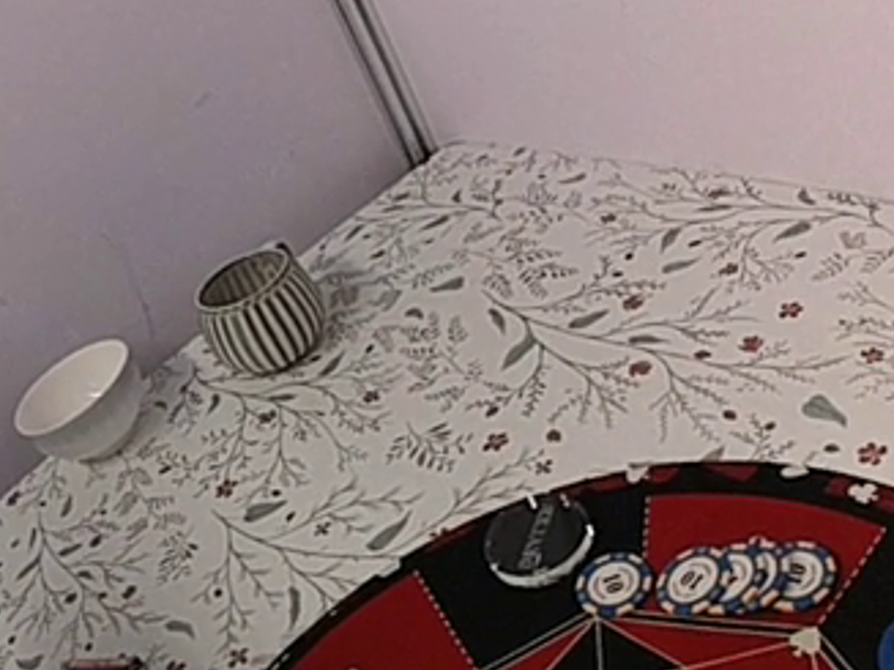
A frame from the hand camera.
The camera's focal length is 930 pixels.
### Moving the cup the greatest distance sideways to touch a side border, which border, right or left, would it touch?
right

### If a grasp were aimed at the exact centre of this view, on which side of the cup would the gripper close, left or right?
right

### Would a person facing the camera need to reach to their left to get the white bowl at x=75, y=414?
no

### The white bowl at x=75, y=414 would end up on which side, left or right, if the picture were turned through 180°?
right

